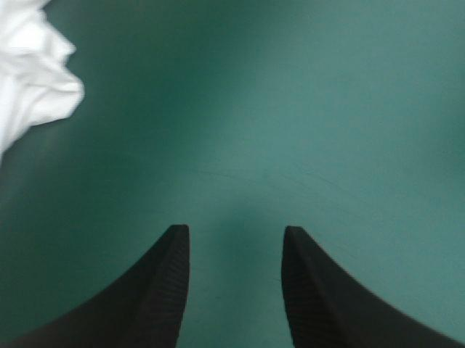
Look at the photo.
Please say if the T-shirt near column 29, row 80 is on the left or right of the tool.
left

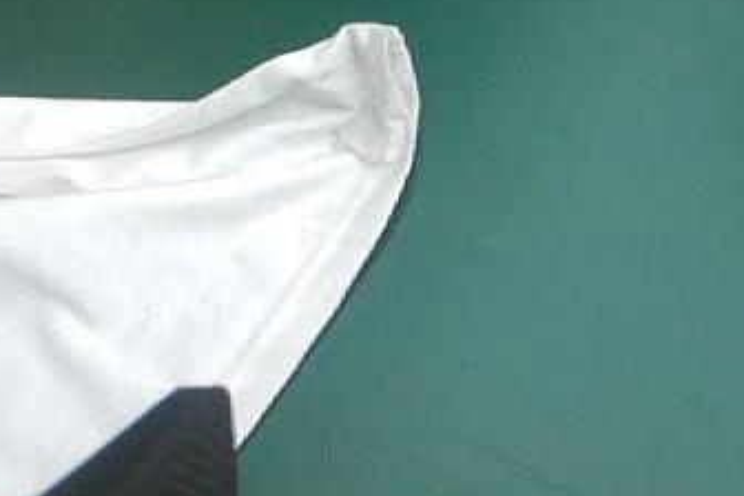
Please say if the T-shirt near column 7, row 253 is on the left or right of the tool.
left

